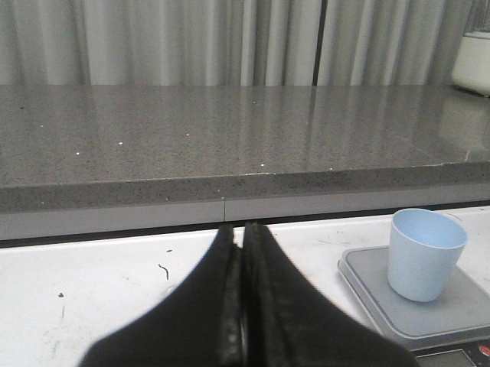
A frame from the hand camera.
- The cup, length end to end? Give it in centimeters. A rough figure will do. Reply in plain English.
- The real-world length of the cup comes to approximately 10 cm.
